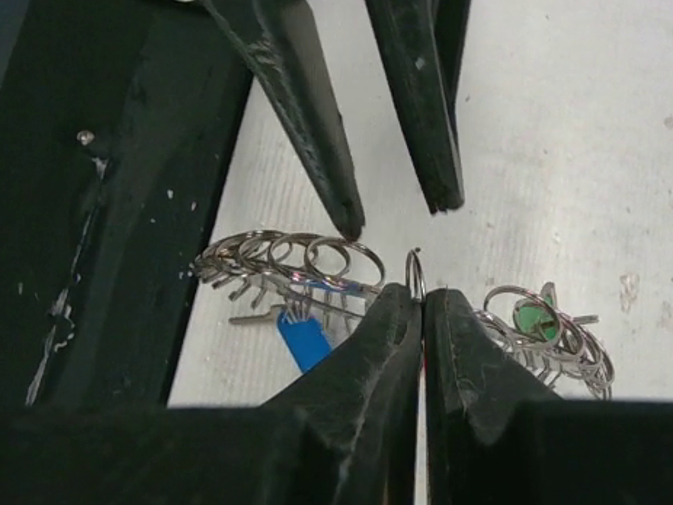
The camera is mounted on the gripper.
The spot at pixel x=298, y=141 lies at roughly 13.3 cm from the camera.
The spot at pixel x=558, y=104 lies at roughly 34.3 cm from the camera.
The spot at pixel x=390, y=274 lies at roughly 33.9 cm from the camera.
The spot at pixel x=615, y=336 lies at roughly 31.7 cm from the camera.
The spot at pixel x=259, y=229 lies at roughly 35.2 cm from the camera.
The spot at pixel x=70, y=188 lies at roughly 36.7 cm from the camera.
